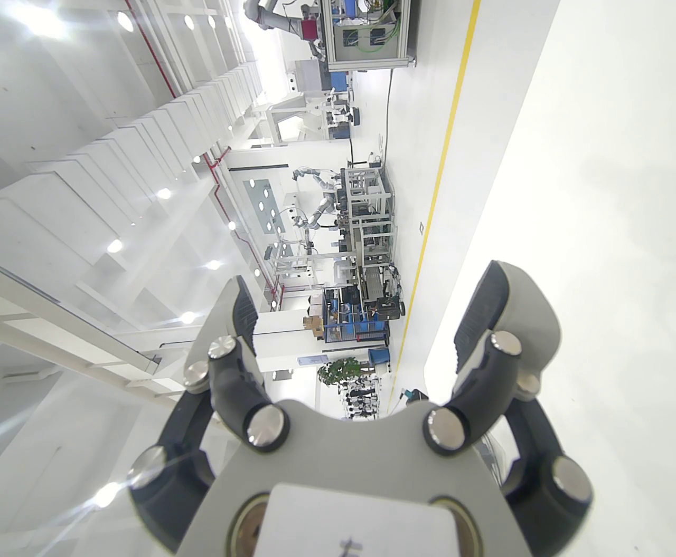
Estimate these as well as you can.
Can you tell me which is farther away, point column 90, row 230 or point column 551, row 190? point column 90, row 230
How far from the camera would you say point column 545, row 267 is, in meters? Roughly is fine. 0.3 m
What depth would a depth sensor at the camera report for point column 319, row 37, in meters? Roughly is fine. 2.6 m
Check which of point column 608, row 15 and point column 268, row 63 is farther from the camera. point column 268, row 63
